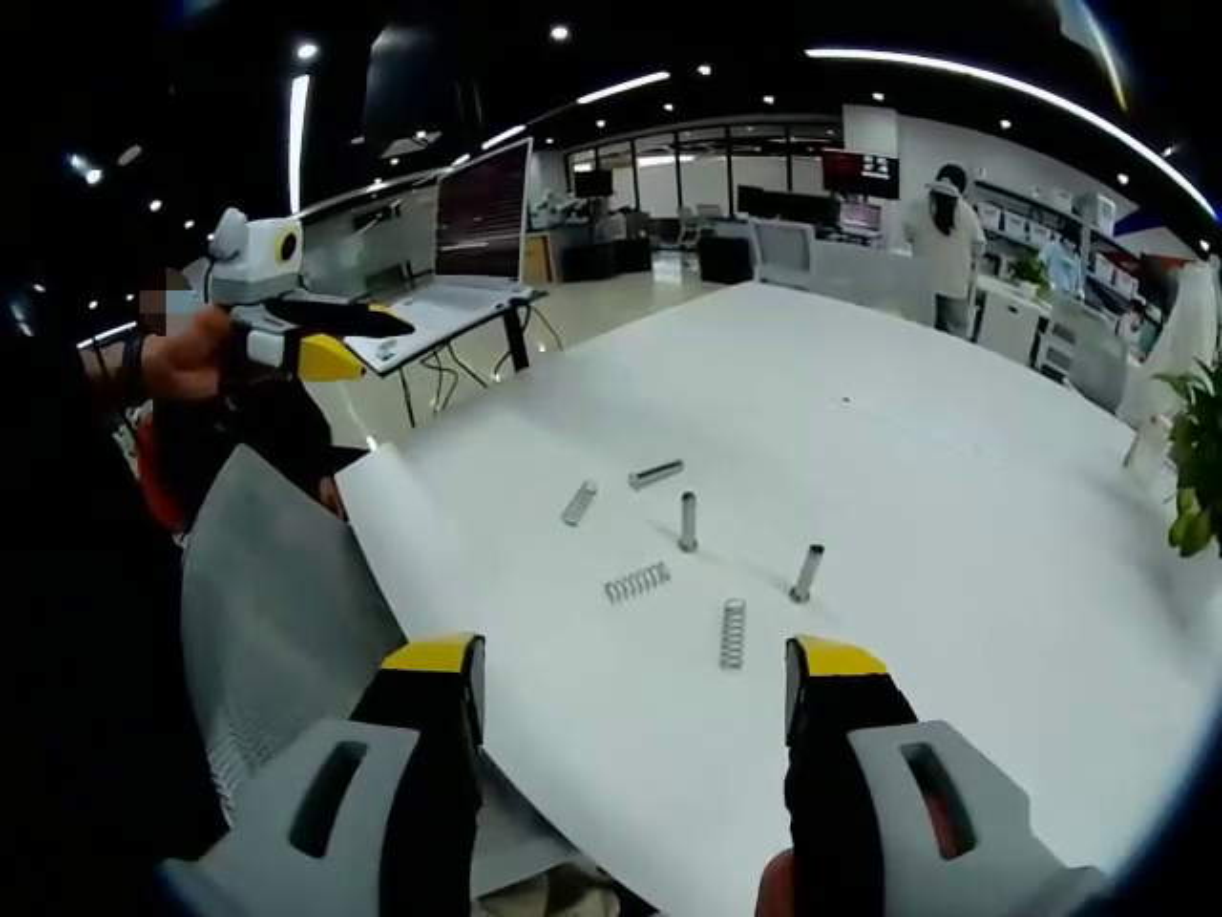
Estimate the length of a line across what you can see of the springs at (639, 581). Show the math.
True size ~ 5.6 cm
Edges: (605, 595), (669, 571)
Apparent size = sqrt((669 - 605)**2 + (595 - 571)**2) = 68 px
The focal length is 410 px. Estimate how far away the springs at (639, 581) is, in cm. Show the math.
Depth = focal length * true size / apparent size = 410 * 5.6 / 68 = 33.8 cm
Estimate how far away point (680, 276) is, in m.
4.612
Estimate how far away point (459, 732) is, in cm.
6.3
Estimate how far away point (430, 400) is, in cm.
241.4
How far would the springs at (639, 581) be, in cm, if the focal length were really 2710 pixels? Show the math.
Depth = focal length * true size / apparent size = 2710 * 5.6 / 68 = 223.2 cm
